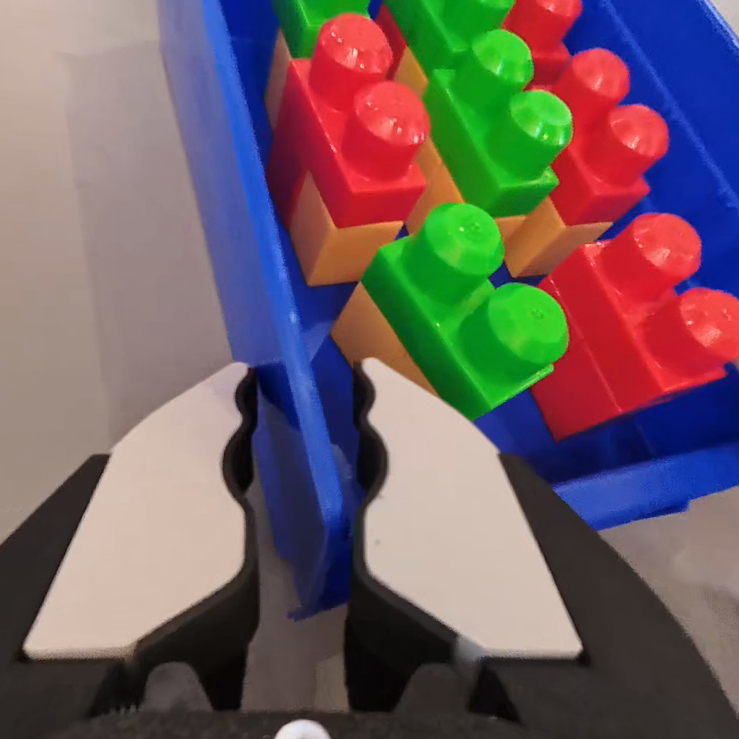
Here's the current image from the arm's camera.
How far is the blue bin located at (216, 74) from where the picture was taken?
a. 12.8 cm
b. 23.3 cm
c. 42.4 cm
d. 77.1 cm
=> a
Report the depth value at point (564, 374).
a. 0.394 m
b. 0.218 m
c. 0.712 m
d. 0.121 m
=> b
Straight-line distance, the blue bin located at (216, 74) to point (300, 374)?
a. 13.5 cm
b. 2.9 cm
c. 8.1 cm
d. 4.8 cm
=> c
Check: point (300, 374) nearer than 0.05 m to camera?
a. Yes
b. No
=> b
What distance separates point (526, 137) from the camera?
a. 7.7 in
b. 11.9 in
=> a
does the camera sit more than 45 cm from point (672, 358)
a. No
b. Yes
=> a
